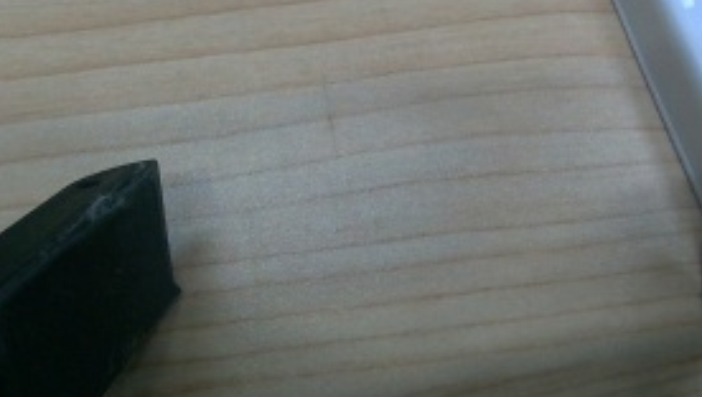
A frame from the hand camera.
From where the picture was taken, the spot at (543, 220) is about 100 millimetres away.
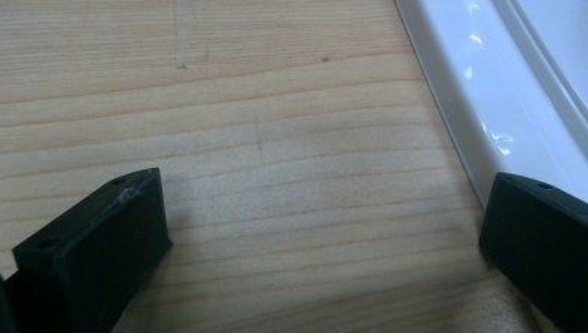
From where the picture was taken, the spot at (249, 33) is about 133 millimetres away.
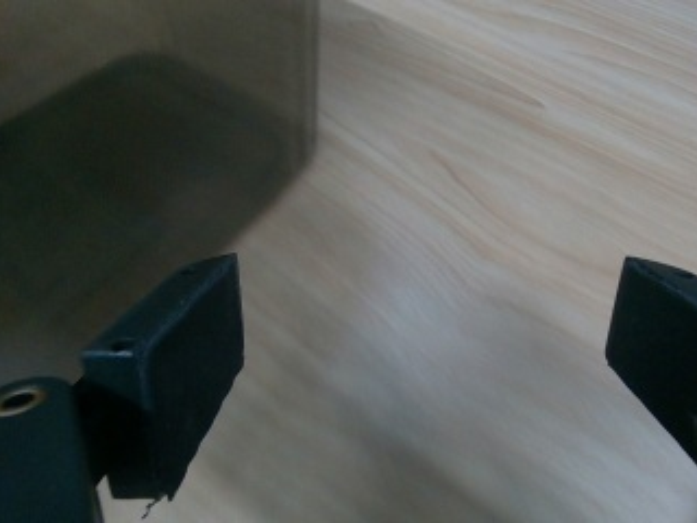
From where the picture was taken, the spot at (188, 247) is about 178 millimetres away.
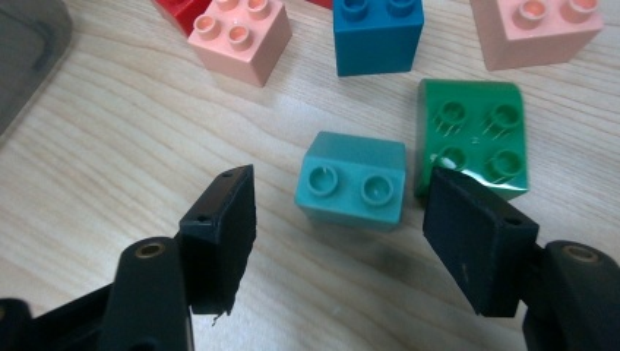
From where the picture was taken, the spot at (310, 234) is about 122 millimetres away.
